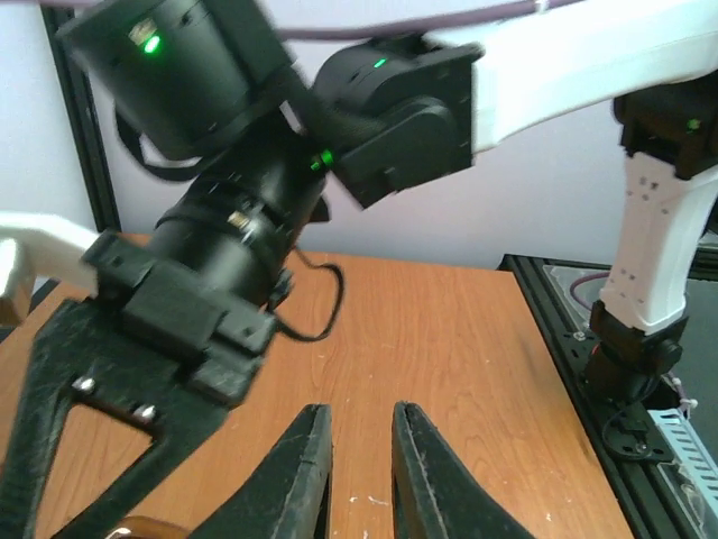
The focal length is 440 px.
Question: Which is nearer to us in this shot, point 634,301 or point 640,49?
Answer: Point 640,49, by the look of it.

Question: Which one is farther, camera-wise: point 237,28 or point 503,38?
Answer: Point 503,38 is further.

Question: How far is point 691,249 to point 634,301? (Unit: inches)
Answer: Around 2.9 in, point to point.

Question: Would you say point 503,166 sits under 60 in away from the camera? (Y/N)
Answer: Y

